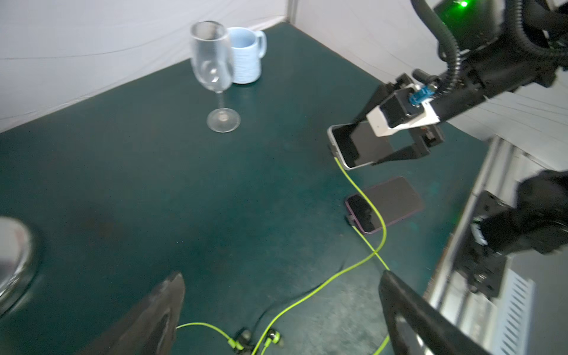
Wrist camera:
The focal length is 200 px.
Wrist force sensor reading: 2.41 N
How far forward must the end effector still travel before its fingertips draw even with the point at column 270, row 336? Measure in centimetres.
About 8.1 cm

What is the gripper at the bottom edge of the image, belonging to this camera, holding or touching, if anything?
Nothing that can be clearly seen.

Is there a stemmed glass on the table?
Yes, a clear stemmed glass is standing on the table.

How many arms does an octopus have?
An octopus has eight arms.

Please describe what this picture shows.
The picture shows a dark green table with a stemmed glass, a light blue mug, yellow-green cables and phone-like devices, along with a black robotic arm on the right.

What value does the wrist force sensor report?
The wrist force sensor reports 2.41 N.

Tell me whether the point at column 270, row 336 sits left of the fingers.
Yes

